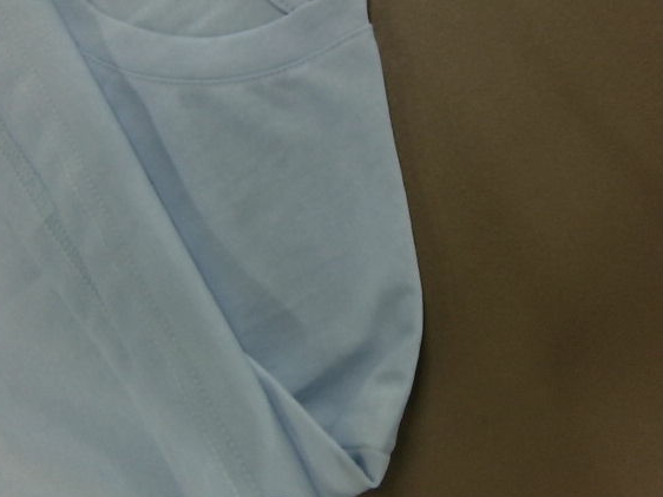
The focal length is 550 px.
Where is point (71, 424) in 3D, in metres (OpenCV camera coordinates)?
(-0.100, 0.068, 0.210)

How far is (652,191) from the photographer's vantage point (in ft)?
0.575

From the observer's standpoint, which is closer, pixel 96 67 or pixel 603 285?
pixel 603 285

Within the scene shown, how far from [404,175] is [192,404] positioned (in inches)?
4.43

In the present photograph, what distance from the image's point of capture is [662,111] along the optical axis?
0.175m

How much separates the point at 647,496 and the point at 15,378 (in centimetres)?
22.9

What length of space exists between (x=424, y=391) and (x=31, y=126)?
0.595 ft

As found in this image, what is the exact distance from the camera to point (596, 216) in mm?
178

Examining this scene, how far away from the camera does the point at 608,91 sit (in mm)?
178

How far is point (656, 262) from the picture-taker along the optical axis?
0.175m

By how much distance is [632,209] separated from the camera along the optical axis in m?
0.176

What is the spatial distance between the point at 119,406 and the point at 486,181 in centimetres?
15.7

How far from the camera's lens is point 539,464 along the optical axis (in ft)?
0.593

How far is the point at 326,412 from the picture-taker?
0.192 m

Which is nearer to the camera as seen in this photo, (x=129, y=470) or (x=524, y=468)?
(x=524, y=468)

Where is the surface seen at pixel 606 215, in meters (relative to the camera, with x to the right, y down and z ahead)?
(0.089, -0.011, 0.178)

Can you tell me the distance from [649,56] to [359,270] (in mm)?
118

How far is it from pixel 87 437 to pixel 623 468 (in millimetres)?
189

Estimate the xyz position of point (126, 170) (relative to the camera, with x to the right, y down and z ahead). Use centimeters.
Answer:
(-7.7, -2.9, 20.5)

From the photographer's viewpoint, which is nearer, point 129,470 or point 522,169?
point 522,169

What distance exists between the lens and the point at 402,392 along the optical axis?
187mm
